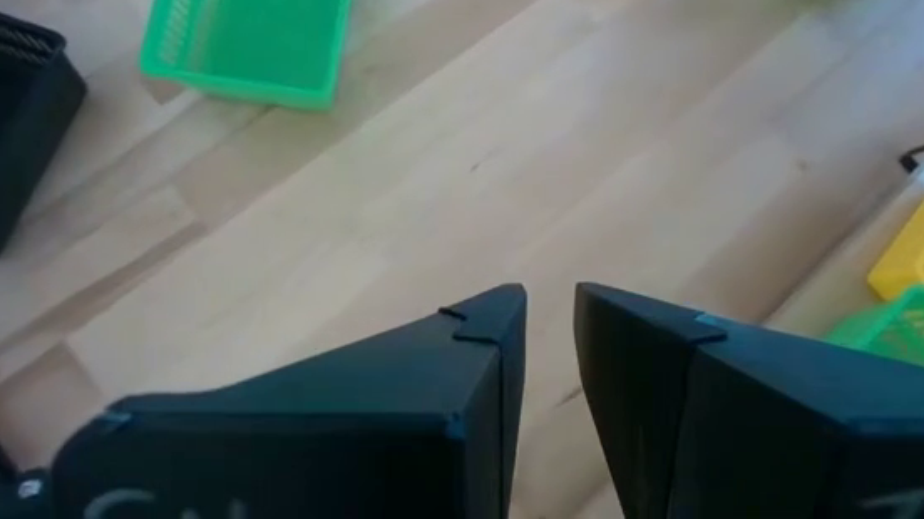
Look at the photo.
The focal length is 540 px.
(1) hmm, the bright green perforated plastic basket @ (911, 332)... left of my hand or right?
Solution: That's right.
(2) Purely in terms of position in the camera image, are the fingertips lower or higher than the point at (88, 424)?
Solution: In the camera image, the fingertips appear higher than the point at (88, 424).
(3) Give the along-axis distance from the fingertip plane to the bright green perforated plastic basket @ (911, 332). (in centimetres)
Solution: Approx. 17.9 centimetres.
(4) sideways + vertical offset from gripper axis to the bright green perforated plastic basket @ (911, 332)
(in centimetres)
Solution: It's 23.3 centimetres to the right and 11.3 centimetres down in the gripper's frame.
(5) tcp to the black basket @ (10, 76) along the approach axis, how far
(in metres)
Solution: 0.265 metres along the approach axis.
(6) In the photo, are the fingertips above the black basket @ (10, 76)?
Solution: No.
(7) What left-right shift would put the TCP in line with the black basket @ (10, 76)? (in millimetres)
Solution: 329 millimetres to the left, roughly.
